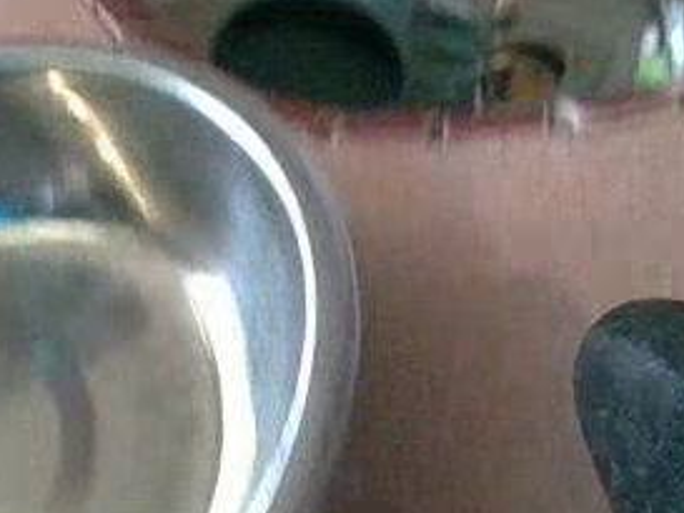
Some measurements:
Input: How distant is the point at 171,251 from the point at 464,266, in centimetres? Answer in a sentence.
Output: Measured point to point, the point at 464,266 and the point at 171,251 are 4.8 cm apart.
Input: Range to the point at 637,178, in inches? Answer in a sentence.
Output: The camera sees the point at 637,178 at a depth of 6.5 in.
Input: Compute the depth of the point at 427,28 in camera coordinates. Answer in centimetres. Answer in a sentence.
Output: The point at 427,28 has a depth from the camera of 42.8 cm.
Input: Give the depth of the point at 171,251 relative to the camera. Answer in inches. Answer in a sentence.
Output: Seen from the camera, the point at 171,251 lies at a depth of 6.6 in.
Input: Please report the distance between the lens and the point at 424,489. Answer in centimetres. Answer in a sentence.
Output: The point at 424,489 appears at a camera distance of 13.3 cm.
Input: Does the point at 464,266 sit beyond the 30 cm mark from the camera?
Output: Nope
